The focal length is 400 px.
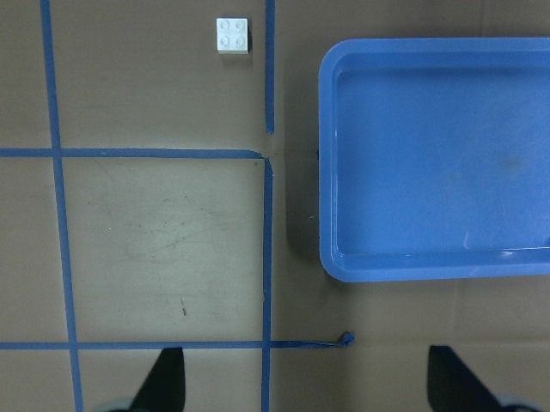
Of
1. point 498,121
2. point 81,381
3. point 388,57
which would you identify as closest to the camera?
point 388,57

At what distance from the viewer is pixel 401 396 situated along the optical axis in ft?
1.727

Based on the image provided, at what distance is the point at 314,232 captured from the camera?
48.1 cm

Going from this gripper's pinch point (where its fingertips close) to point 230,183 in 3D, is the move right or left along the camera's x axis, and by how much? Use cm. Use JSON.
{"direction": "left", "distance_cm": 6.8}

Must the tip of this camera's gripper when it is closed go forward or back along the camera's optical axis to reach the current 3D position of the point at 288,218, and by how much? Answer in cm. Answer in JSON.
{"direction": "forward", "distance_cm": 31.7}

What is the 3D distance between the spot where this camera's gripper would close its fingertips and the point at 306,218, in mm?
321

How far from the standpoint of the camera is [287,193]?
47.1 cm

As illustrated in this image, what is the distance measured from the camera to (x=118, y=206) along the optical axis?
46.7cm

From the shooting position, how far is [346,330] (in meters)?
0.506

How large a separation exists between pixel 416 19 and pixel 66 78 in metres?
0.393

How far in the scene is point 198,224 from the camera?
47.4 cm

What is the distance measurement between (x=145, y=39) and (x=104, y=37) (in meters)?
0.045

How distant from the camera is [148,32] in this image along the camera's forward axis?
1.423 feet

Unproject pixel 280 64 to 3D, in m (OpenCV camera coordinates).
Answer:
(0.002, -0.158, 0.445)

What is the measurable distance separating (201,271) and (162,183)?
0.382 feet

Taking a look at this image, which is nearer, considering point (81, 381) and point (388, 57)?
point (388, 57)

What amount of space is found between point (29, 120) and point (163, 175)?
0.159 m

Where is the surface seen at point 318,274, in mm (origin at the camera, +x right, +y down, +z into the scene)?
(49, 85, 491)

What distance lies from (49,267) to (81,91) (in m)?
0.212

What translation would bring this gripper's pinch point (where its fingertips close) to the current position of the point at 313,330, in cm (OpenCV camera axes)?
(3.2, 10.0, 34.4)

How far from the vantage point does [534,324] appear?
51.5cm

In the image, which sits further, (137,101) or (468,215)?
(468,215)

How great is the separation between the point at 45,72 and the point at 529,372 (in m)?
0.705

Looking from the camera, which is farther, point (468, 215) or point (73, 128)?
point (468, 215)

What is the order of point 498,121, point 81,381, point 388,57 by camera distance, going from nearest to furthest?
point 388,57 → point 498,121 → point 81,381

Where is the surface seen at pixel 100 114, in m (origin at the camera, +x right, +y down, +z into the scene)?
(-0.200, -0.103, 0.447)

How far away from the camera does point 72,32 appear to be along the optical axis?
1.412 ft
